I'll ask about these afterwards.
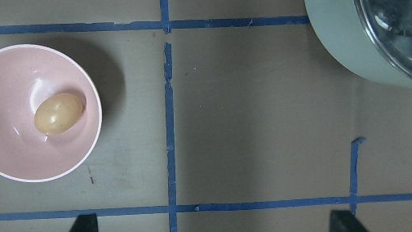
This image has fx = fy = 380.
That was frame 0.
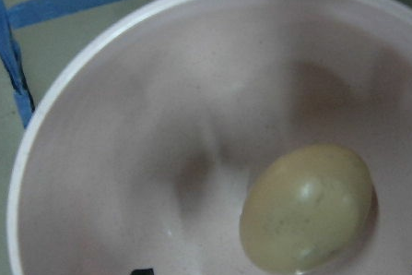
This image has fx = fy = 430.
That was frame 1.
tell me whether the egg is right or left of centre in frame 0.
Left
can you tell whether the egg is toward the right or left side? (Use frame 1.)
Right
